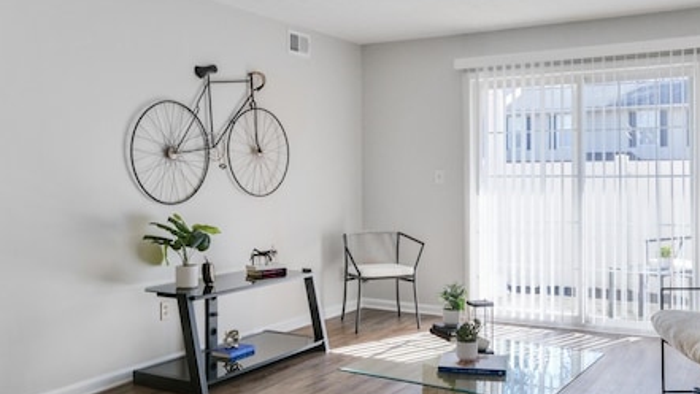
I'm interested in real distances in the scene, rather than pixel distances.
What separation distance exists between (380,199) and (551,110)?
1.76m

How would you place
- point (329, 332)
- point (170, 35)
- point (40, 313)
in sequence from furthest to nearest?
point (329, 332) > point (170, 35) > point (40, 313)

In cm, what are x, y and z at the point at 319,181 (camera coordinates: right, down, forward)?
(-25, -13, 569)

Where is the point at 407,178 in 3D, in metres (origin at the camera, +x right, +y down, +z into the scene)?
(0.52, -0.16, 5.98)

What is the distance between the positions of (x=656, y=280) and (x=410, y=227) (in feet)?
6.95

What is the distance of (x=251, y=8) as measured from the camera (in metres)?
4.90

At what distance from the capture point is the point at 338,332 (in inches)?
205

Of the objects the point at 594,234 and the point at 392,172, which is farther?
the point at 392,172

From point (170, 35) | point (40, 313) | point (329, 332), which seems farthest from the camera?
point (329, 332)

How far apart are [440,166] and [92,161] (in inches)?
117

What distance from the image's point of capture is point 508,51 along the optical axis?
5476 mm

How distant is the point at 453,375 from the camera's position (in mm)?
2734

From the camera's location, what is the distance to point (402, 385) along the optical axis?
147 inches

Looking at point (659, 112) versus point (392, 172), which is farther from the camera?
point (392, 172)

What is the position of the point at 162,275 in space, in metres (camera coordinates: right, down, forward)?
(-1.17, 0.50, 4.23)

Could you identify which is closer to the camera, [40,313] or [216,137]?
[40,313]

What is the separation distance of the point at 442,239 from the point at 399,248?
1.41 ft

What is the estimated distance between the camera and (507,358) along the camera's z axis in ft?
9.61

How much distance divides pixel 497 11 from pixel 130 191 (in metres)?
2.89

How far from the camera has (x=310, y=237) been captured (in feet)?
18.2

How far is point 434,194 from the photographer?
5.83 meters

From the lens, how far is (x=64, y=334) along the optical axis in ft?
12.1

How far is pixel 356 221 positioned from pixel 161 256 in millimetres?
2368
